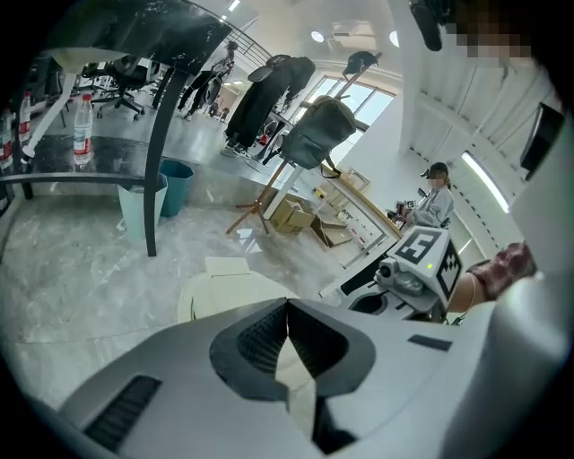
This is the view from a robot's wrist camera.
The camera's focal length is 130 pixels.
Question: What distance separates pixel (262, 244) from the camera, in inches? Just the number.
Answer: 43.5

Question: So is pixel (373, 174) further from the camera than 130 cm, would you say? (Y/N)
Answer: Y

